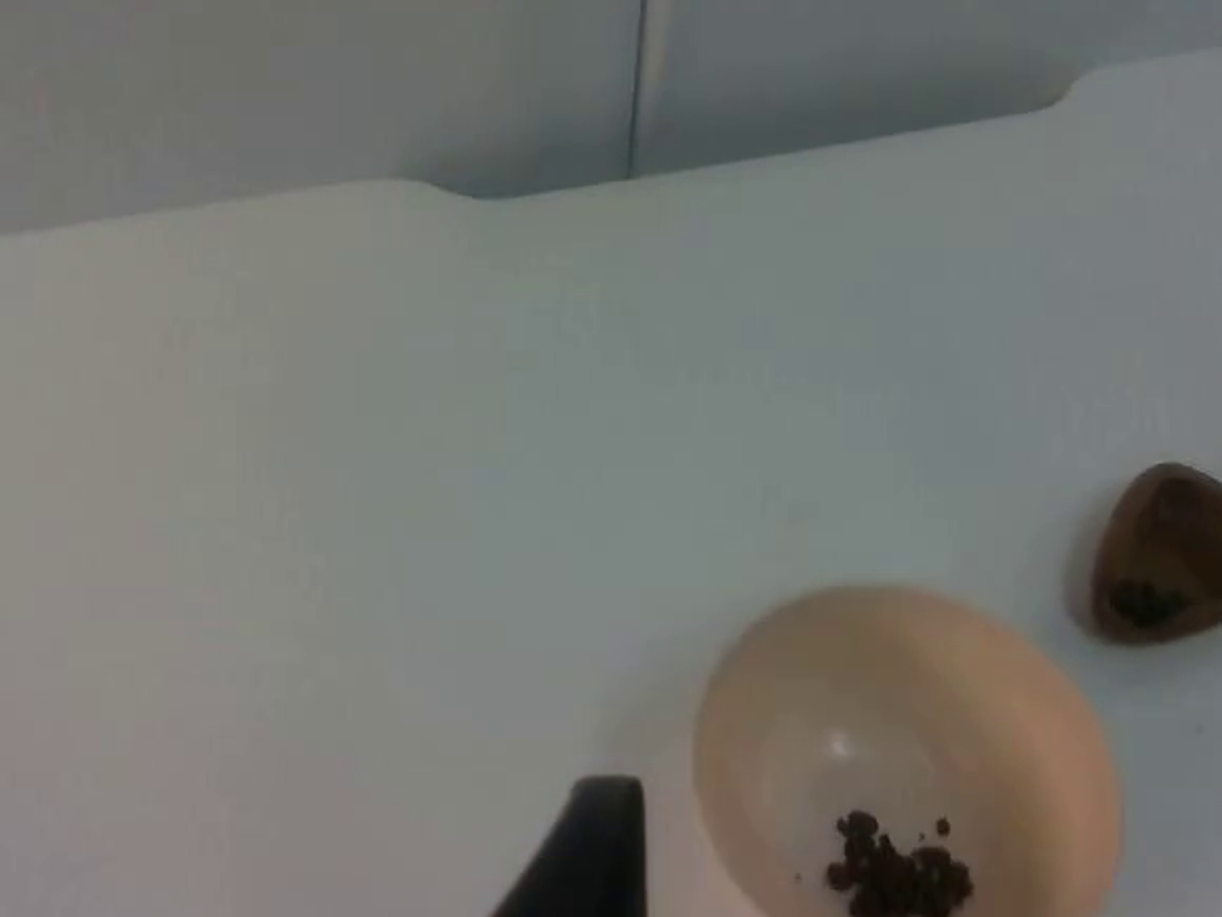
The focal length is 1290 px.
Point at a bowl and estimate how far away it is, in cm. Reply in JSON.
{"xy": [907, 776], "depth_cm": 49.5}
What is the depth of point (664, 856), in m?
0.47
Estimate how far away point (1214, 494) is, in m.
0.57
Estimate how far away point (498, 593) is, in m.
0.53
